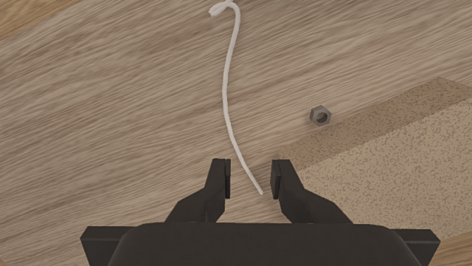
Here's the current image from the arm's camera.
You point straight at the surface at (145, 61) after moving 5 inches to the left and 1 inch up.
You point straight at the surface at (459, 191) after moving 12 inches to the right and 6 inches down.
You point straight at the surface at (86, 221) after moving 11 inches to the left and 11 inches down.
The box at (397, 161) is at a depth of 13 inches.
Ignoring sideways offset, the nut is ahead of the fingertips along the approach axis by 9 inches.
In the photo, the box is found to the right of the gripper.
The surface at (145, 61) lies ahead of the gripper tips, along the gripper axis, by 9 inches.
